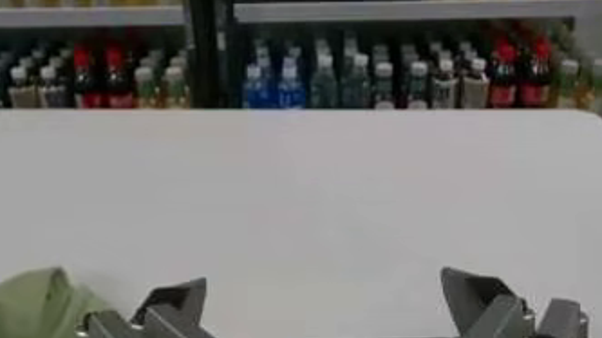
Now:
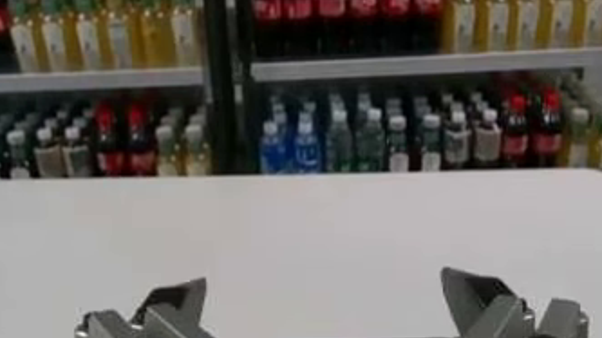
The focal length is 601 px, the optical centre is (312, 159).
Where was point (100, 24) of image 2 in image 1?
out of view
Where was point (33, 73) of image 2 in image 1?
[5, 8]
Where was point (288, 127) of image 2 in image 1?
[272, 72]
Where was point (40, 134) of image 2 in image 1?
[14, 73]
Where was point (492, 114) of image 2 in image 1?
[481, 63]
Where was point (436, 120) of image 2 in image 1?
[423, 68]
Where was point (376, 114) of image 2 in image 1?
[363, 60]
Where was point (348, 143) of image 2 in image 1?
[332, 89]
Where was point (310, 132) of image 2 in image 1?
[294, 78]
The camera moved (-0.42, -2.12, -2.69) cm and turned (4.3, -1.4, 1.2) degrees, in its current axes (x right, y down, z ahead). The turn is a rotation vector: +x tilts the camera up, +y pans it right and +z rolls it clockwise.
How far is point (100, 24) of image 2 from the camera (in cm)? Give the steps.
In image 1: out of view, so can't triangulate
Depth by eye ≈ 134.5 cm
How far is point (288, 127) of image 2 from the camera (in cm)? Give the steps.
In image 1: (272, 72)
Lens distortion: small
With the camera's turn undone = (272, 72) rotated by (-4.3, 1.4, -1.2) degrees = (286, 118)
Parallax in y = 118 − 127 = -9 px, too small to triangulate
Depth by eye ≈ 148.6 cm
